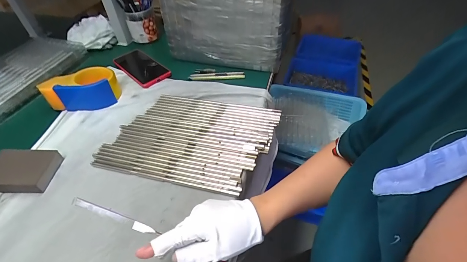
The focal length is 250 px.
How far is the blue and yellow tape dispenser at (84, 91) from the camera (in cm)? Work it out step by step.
Endpoints: (46, 101), (118, 80)
Physical size ≈ 15.6 cm
Apparent size = √((118 − 46)² + (101 − 80)²) = 75 px
Depth = focal length × physical size / apparent size = 250 × 15.6 / 75 = 52.0 cm
